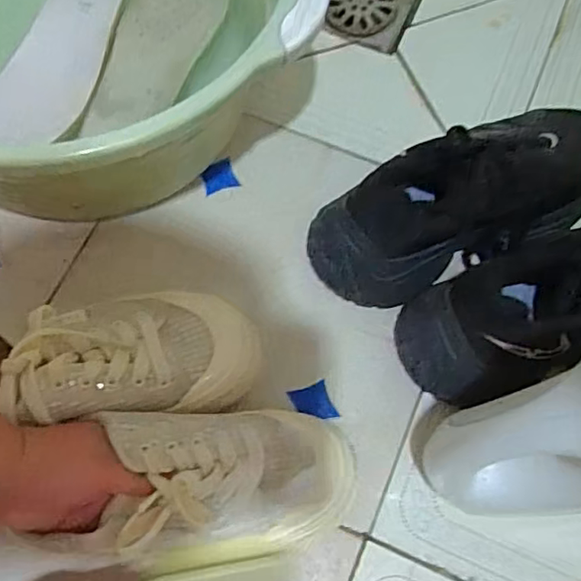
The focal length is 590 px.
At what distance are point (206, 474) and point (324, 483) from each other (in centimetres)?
7.8

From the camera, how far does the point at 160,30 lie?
50.9 centimetres

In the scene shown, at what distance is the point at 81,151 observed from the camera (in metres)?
0.36

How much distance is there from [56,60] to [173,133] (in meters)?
0.19

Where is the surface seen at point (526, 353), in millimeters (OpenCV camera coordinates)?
(154, 42, 400)

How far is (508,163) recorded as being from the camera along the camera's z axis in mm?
438

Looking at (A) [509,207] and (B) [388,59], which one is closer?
(A) [509,207]

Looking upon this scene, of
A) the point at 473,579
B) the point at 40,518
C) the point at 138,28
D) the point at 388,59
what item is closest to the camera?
the point at 40,518

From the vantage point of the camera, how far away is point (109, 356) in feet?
1.27

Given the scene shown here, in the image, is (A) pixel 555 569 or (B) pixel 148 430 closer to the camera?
(B) pixel 148 430

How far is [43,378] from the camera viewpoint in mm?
361

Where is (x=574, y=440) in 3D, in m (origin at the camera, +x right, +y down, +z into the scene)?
(0.125, 0.067, 0.267)

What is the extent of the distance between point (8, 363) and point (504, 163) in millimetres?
360

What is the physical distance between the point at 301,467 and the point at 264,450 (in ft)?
0.09

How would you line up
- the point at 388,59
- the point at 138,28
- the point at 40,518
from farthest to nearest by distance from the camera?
the point at 388,59 > the point at 138,28 > the point at 40,518

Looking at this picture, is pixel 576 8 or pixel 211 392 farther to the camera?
pixel 576 8

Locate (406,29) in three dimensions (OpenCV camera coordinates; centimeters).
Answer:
(11.4, -25.8, 62.3)

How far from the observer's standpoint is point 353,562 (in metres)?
0.41

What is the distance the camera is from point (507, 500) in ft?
1.23

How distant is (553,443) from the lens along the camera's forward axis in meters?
0.28

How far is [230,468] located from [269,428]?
0.04m

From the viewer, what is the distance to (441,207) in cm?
43.2

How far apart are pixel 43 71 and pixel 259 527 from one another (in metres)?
0.39
